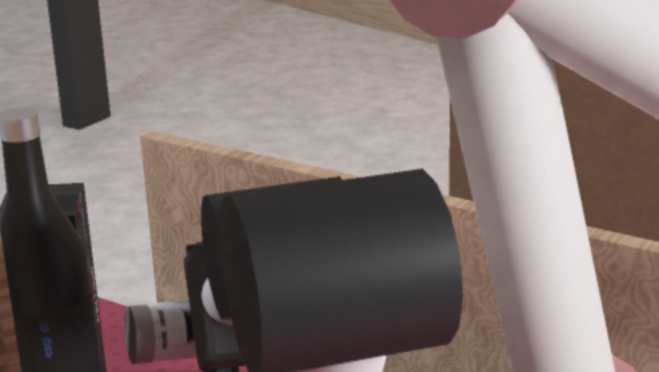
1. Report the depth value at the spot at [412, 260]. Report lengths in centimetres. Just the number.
54.6
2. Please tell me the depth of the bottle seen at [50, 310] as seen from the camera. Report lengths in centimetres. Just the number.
96.5
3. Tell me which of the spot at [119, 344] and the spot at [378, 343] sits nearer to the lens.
spot at [378, 343]
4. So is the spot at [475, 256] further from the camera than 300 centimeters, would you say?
No
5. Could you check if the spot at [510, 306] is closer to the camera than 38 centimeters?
No
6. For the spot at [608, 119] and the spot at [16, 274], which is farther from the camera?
spot at [608, 119]
